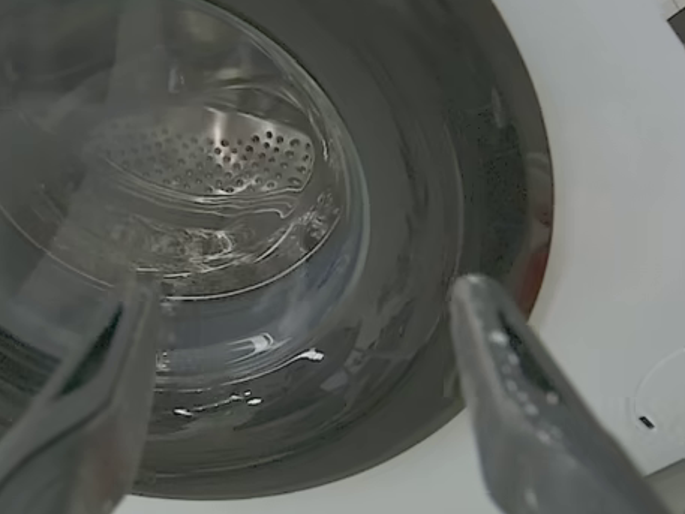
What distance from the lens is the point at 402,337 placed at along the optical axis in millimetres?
484

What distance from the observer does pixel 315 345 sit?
1.692 feet

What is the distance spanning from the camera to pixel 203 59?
0.44m

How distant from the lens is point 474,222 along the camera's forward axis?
1.377ft

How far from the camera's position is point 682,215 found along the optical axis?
472mm

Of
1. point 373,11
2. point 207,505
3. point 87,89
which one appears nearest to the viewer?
point 373,11

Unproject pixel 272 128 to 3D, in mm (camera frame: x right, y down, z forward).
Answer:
(-46, -84, 475)

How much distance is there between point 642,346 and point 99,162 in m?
0.40

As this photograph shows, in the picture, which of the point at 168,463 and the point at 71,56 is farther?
the point at 168,463

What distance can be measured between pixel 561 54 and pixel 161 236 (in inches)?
11.56

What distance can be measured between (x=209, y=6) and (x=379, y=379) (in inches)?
10.43

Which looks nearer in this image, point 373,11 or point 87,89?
point 373,11

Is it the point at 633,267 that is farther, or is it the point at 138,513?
the point at 138,513

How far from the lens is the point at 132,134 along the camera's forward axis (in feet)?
1.58

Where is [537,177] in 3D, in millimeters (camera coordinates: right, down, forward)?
(100, -42, 389)

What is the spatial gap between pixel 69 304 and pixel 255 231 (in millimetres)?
153

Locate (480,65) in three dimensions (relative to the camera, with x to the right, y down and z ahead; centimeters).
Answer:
(6.5, -9.1, 35.4)

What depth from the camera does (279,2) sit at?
0.36m

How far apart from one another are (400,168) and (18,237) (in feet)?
0.93

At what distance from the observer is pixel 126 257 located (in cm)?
53.6

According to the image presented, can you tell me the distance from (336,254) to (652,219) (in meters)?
0.20

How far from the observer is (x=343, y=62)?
1.243ft

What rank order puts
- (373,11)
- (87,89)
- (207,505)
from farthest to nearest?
(207,505)
(87,89)
(373,11)
